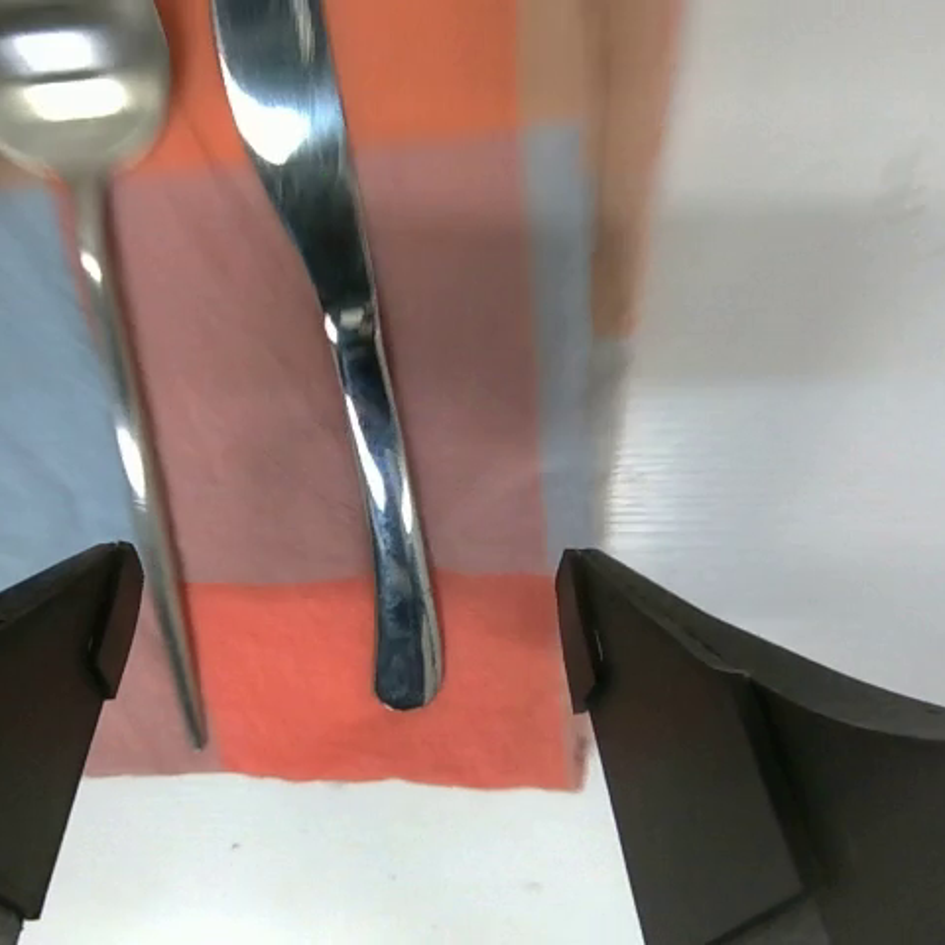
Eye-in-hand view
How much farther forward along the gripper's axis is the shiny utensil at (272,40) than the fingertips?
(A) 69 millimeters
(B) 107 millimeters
A
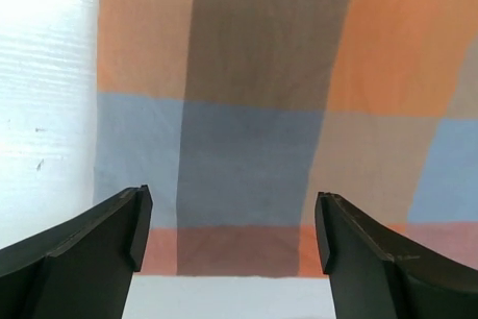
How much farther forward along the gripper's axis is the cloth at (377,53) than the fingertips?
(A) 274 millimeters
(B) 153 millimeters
B
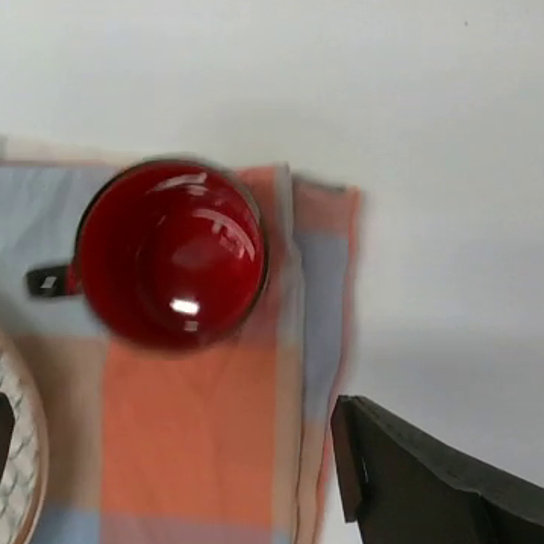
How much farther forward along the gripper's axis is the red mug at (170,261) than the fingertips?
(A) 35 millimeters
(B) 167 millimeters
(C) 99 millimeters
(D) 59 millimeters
B
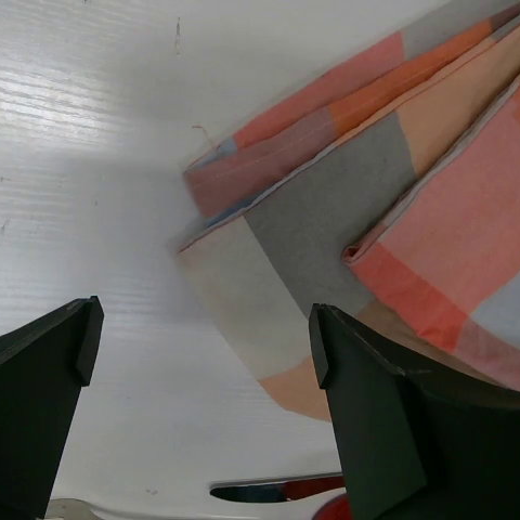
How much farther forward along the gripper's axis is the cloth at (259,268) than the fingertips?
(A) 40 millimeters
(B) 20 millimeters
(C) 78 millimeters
C
